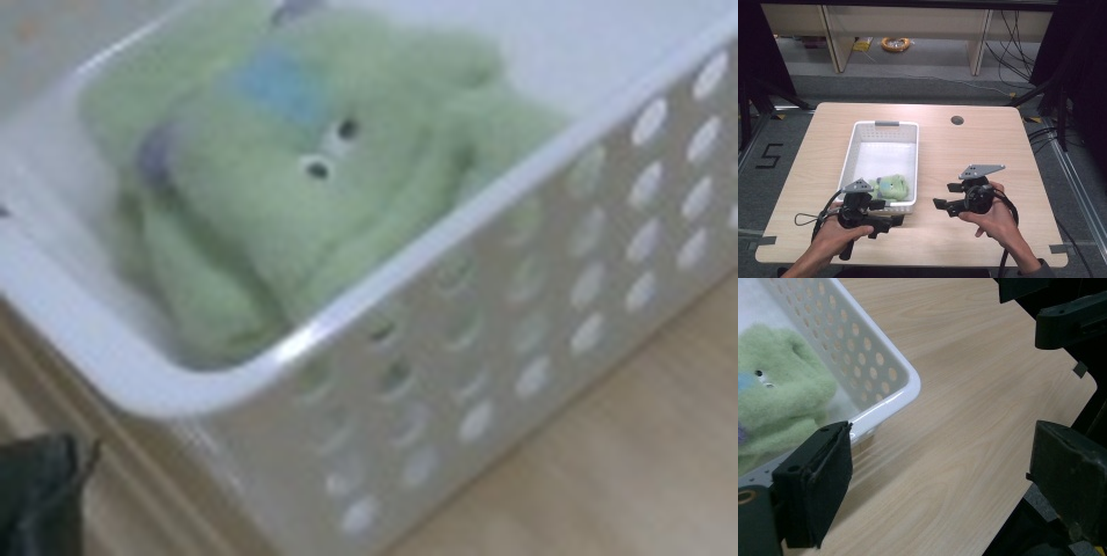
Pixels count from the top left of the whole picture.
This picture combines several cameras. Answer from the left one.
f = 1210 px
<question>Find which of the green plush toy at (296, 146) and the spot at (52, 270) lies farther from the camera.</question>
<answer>green plush toy at (296, 146)</answer>
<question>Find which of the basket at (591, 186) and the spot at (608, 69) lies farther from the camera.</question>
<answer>spot at (608, 69)</answer>
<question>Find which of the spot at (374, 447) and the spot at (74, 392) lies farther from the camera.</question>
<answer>spot at (74, 392)</answer>
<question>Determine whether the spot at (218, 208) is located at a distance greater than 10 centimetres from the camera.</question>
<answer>yes</answer>
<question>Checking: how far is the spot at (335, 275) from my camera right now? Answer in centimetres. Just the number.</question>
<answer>23.8</answer>
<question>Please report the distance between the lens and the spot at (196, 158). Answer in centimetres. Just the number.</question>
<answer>26.3</answer>
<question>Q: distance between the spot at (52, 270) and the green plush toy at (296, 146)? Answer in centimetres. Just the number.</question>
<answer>7.9</answer>
